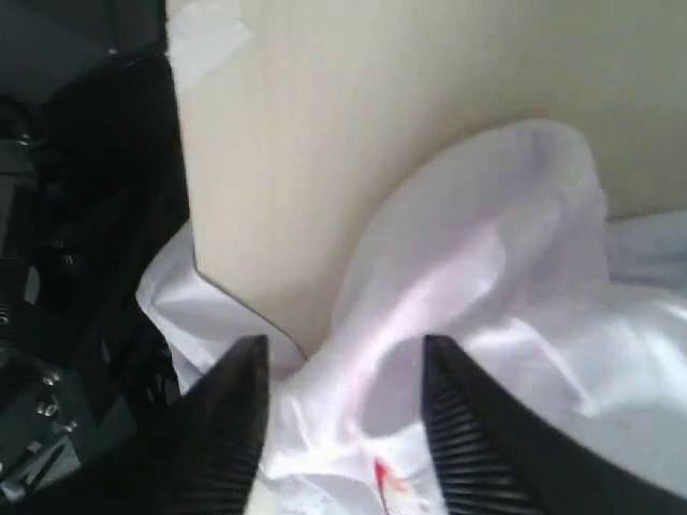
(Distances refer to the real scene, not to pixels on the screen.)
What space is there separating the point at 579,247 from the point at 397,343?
0.062 meters

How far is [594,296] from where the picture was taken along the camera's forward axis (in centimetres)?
14.6

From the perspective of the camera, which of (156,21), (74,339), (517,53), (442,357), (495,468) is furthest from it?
(74,339)

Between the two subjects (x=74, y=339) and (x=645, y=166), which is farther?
(x=74, y=339)

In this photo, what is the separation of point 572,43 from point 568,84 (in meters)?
0.011

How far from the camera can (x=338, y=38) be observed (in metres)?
0.167

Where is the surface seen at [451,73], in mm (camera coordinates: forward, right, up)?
(160, 33, 48)

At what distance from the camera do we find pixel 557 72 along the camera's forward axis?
149 millimetres

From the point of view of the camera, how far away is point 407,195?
0.172m

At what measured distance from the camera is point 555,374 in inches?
5.96

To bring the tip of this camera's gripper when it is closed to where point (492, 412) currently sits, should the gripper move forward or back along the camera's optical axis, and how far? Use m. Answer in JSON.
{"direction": "back", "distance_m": 0.030}

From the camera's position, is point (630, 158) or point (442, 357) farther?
point (630, 158)

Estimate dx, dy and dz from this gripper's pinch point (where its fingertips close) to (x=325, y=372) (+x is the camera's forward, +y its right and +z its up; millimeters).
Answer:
(67, -7, -17)

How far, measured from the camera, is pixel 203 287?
267 millimetres

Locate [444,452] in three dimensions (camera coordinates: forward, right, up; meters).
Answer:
(0.116, 0.022, -0.047)

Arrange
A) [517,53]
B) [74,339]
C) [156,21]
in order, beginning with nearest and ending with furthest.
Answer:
1. [517,53]
2. [156,21]
3. [74,339]

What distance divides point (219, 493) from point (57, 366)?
0.836ft

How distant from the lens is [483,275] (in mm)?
149

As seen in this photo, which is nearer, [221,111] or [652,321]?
[652,321]

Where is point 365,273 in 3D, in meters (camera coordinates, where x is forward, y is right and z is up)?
(0.179, 0.008, -0.013)

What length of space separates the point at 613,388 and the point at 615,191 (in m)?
0.058

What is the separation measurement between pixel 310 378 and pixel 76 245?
29.4 cm

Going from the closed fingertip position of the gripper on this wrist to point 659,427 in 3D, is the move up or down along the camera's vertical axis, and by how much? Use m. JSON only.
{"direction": "down", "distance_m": 0.025}

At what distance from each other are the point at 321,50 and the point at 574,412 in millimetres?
135

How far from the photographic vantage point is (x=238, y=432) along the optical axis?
11.2cm

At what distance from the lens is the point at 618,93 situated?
0.147 m

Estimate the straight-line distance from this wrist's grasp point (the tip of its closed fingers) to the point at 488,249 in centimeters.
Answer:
5.4
